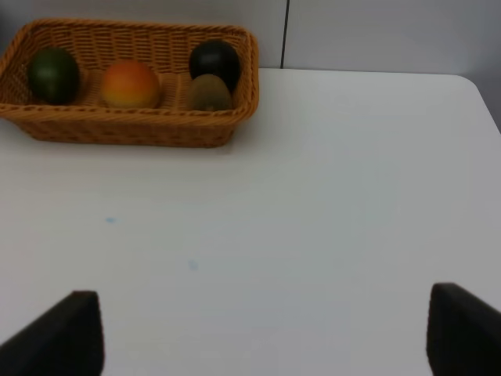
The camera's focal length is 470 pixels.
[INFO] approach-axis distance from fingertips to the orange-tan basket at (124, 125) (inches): 13.9
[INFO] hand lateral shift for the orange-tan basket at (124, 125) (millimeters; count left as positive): +125
